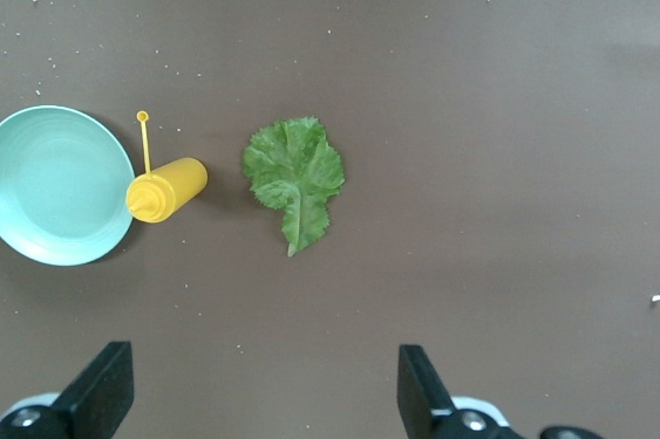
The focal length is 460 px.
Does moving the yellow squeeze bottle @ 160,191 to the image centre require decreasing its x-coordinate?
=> no
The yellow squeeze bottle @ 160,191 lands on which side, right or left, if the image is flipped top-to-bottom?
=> left
